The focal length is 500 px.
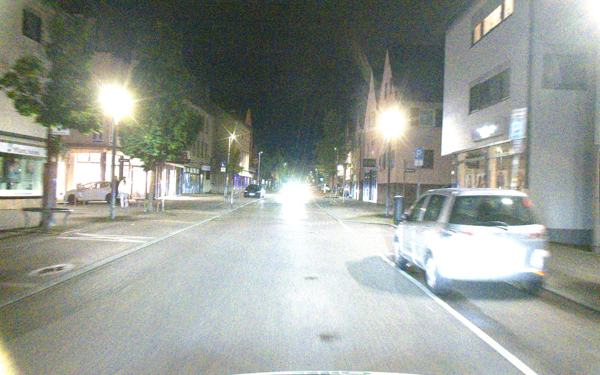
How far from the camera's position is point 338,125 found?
41.5 metres

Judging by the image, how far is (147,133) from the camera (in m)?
23.2

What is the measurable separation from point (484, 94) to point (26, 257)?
1970 cm

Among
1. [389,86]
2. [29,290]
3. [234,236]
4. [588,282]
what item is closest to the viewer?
[29,290]

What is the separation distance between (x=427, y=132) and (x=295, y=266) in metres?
28.8

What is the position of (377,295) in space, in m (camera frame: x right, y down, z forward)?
(1.05, 1.53, 7.28)

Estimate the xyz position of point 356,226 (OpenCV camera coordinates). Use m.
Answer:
(2.05, 1.61, 20.31)

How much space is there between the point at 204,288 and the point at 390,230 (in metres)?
12.2

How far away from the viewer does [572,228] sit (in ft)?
52.6

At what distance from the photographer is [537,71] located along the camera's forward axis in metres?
16.1

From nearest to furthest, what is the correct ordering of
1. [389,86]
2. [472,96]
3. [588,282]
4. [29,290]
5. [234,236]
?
[29,290]
[588,282]
[234,236]
[472,96]
[389,86]

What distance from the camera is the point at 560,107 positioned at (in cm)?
1608

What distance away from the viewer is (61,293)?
698cm

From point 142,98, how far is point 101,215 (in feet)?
18.3

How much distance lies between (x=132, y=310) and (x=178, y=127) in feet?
60.4

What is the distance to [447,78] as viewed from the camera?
2533 cm

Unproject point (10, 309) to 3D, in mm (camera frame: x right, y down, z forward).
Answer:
(-3573, 1448, 6121)

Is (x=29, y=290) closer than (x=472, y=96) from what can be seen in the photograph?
Yes

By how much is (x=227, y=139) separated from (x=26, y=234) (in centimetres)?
5435

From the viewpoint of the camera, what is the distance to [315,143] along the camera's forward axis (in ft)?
133

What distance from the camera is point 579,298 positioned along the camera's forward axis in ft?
23.4

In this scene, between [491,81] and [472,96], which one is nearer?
[491,81]
